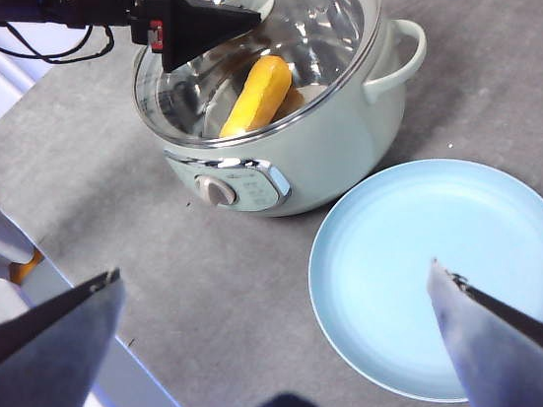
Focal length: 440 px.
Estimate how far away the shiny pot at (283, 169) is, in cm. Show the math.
True size ≈ 22.1 cm
Opposite edges: (180, 177), (380, 6)
Apparent size = √((380 - 180)² + (177 - 6)²) = 263 px
Depth = focal length × true size / apparent size = 440 × 22.1 / 263 = 37.0 cm
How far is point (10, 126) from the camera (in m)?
0.74
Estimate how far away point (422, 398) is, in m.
0.31
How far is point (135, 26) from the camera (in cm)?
34.3
